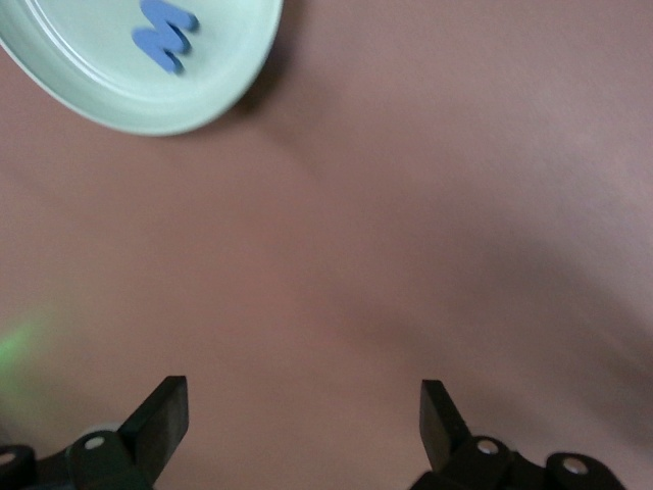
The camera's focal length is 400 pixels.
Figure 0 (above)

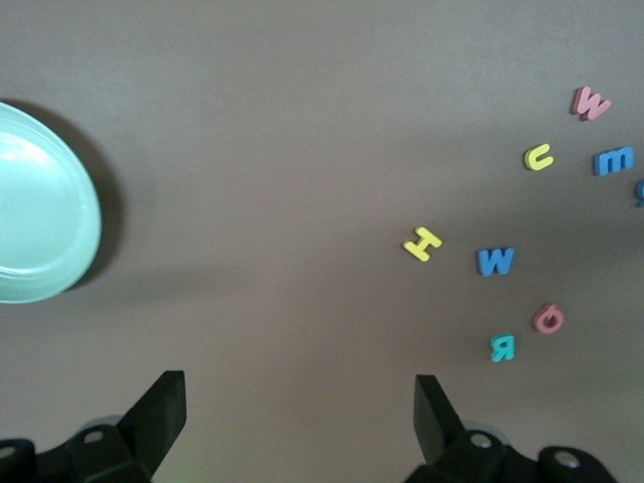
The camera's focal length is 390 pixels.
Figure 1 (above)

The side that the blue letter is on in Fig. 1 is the right.
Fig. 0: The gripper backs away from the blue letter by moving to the right.
